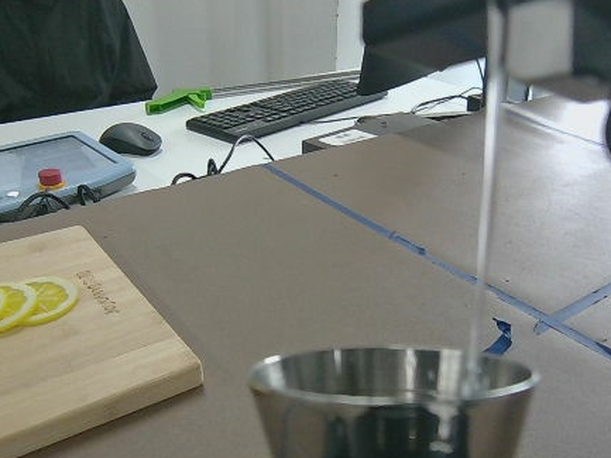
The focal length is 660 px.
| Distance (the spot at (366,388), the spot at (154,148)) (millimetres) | 987 |
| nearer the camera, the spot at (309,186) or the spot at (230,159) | spot at (309,186) |
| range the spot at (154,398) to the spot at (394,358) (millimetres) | 268 |
